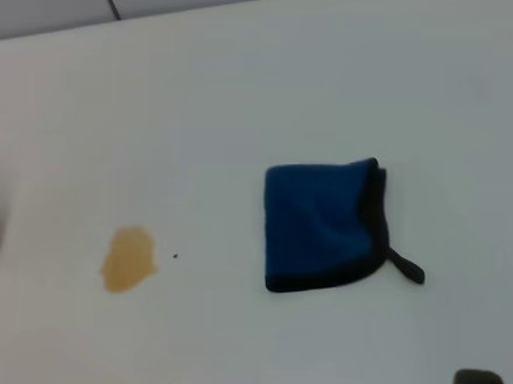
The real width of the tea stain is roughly 0.043m.
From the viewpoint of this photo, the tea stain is 0.616m away.
